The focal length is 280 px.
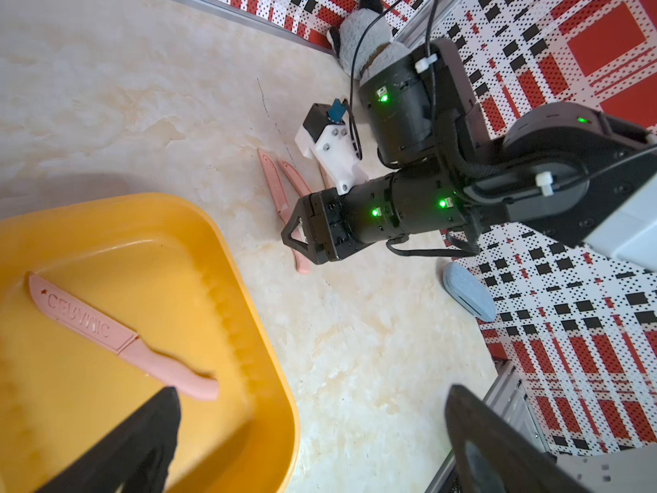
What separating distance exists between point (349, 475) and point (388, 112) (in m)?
0.354

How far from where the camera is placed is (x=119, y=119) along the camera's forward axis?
10.67 inches

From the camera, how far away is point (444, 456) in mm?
427

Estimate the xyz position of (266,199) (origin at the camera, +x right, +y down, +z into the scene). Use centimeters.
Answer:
(-8.2, -5.9, 36.0)

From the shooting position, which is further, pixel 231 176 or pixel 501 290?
pixel 501 290

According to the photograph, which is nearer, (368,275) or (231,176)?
(231,176)

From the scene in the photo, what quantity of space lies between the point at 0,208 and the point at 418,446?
51.7 centimetres

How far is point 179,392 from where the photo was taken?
0.778 ft

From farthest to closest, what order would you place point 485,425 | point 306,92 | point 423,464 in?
point 306,92
point 423,464
point 485,425

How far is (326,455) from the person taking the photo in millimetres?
307

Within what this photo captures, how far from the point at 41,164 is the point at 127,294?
12.7 centimetres

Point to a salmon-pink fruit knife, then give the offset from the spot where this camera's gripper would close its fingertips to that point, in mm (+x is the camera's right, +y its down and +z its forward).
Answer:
[117, 333], offset (-169, 18, 123)

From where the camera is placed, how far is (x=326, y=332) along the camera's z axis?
1.172 feet

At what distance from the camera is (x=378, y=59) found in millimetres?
525

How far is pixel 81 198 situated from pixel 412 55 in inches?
11.49

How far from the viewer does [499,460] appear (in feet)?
0.234

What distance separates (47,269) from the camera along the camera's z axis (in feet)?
0.666

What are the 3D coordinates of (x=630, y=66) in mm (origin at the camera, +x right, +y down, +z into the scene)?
(469, -263, 459)
